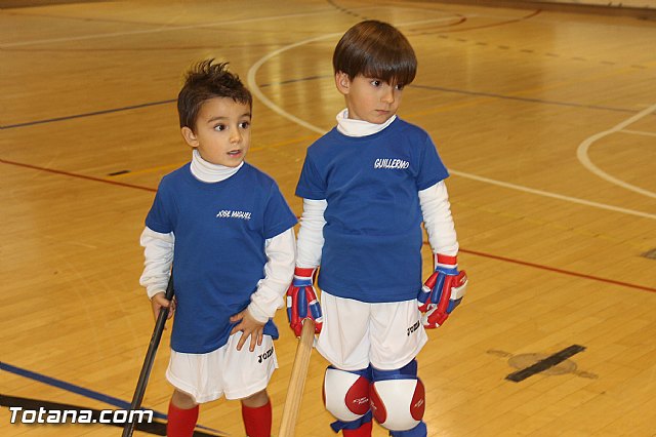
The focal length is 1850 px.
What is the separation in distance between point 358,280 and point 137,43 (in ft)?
68.8

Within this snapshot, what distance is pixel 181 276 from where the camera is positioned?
515cm

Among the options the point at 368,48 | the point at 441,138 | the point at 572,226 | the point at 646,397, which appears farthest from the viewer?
the point at 441,138

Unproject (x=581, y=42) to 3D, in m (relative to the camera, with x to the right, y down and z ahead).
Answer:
(3.55, -2.46, 25.95)

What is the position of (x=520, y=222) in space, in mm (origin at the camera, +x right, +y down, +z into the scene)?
(1164, 22, 11232)

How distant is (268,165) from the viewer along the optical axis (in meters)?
13.7

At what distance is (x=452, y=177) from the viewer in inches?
518

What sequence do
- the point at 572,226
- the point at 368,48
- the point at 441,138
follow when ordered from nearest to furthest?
1. the point at 368,48
2. the point at 572,226
3. the point at 441,138

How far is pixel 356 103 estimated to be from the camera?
201 inches

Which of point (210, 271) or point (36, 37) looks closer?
point (210, 271)

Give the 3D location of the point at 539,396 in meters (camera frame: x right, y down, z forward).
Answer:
(0.81, 0.68, 7.10)

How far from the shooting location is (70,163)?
1389 centimetres

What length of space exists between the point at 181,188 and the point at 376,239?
56 centimetres

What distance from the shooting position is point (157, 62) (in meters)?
22.8

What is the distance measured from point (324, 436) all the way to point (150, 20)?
82.3 ft

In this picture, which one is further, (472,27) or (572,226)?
(472,27)

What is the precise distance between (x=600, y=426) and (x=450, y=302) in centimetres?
166

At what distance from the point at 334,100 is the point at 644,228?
7866 millimetres

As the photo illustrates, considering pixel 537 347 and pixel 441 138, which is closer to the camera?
pixel 537 347

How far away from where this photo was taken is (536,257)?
10.0 meters

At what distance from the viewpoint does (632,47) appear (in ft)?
82.1

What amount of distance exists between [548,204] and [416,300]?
666cm

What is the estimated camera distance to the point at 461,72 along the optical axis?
2162 cm
